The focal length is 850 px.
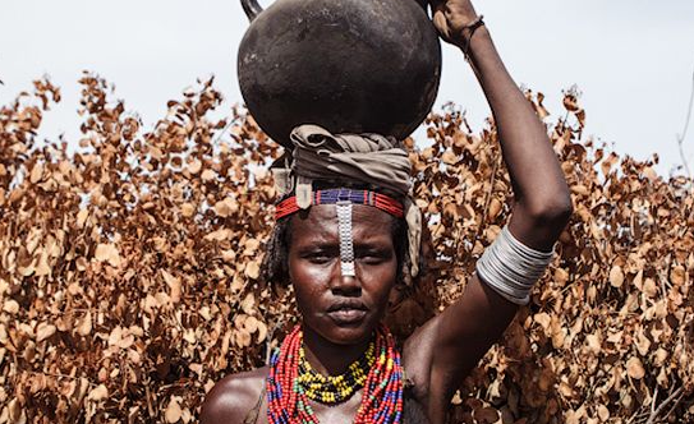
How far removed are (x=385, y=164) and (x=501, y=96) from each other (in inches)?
16.1

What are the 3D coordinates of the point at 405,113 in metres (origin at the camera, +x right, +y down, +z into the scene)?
(0.19, -0.31, 2.67)

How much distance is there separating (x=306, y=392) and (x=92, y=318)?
41.6 inches

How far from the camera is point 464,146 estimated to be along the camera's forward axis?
10.8ft

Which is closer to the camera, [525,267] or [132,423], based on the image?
[525,267]

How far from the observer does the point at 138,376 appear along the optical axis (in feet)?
10.8

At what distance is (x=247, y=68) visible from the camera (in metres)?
2.65

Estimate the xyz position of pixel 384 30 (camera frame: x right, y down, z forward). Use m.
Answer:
(0.11, -0.54, 2.50)

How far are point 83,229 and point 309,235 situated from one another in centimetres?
148

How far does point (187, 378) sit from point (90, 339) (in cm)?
42

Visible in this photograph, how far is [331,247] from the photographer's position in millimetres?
2672

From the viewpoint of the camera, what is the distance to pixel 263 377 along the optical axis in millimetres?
2854

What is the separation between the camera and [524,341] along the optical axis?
9.96ft

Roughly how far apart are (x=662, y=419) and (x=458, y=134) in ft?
4.48

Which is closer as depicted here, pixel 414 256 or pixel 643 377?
pixel 414 256

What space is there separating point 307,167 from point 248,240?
0.85m

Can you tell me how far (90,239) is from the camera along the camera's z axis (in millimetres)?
3748

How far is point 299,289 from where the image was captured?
8.93 feet

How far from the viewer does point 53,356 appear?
336 cm

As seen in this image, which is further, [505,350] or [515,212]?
[505,350]

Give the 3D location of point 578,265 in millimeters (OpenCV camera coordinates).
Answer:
(880, 200, 3264)
